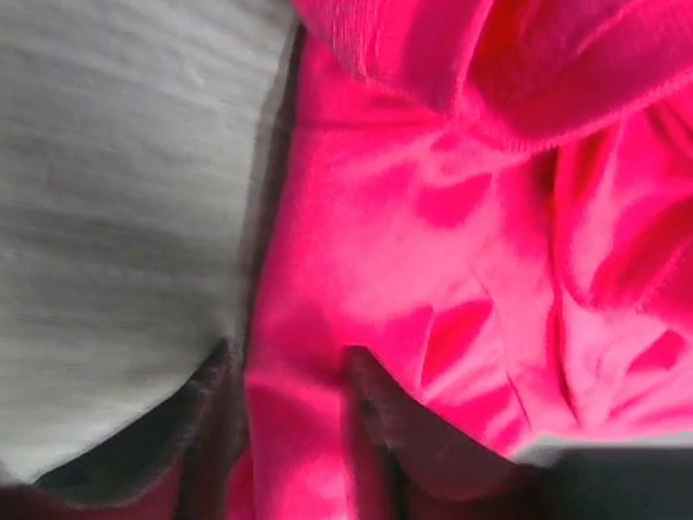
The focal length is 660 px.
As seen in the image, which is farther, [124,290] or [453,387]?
[453,387]

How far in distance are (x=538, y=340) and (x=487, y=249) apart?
5.2cm

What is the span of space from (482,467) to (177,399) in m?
0.05

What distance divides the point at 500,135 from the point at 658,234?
8.6cm

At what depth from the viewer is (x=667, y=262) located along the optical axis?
6.76 inches

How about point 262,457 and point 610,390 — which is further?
point 610,390

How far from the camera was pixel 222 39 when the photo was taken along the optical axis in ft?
0.39

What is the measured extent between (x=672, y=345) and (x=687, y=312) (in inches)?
3.83

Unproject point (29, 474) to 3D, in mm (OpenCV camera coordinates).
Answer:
(-68, 46, 134)

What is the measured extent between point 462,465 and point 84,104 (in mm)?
83

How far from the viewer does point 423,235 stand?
0.15m

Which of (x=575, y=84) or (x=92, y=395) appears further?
(x=92, y=395)

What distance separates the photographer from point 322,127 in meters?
0.13

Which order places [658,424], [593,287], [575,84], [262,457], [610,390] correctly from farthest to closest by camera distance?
[658,424] → [610,390] → [593,287] → [262,457] → [575,84]

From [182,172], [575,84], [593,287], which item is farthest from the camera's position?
[593,287]

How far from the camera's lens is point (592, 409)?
244mm

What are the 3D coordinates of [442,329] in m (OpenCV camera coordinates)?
(0.026, 0.019, 0.179)

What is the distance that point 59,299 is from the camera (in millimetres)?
121

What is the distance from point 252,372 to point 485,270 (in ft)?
0.23

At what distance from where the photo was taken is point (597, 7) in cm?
9.7

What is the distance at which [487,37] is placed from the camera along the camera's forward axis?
0.11m

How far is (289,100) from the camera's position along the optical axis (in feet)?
0.43

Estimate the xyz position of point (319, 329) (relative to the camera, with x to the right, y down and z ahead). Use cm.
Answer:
(-0.6, 1.5, 14.5)
